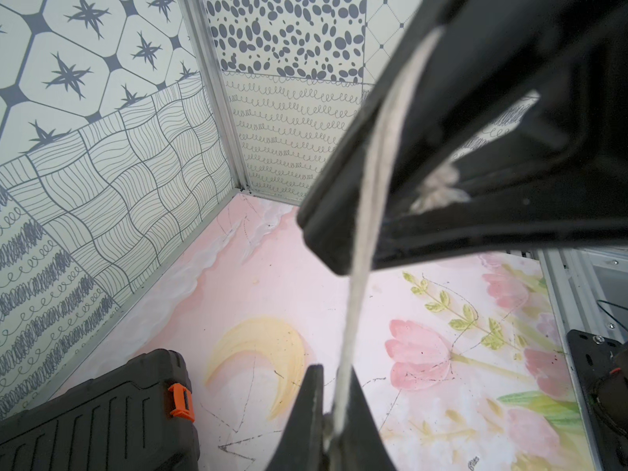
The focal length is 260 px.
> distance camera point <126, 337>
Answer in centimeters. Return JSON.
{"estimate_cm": 46.3}
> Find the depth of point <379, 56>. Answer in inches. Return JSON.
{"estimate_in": 17.6}
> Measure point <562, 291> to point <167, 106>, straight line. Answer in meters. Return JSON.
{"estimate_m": 0.803}
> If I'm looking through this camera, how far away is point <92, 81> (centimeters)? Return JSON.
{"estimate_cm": 40.0}
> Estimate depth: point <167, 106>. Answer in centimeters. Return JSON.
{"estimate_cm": 52.0}
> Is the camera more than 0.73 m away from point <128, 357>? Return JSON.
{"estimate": false}
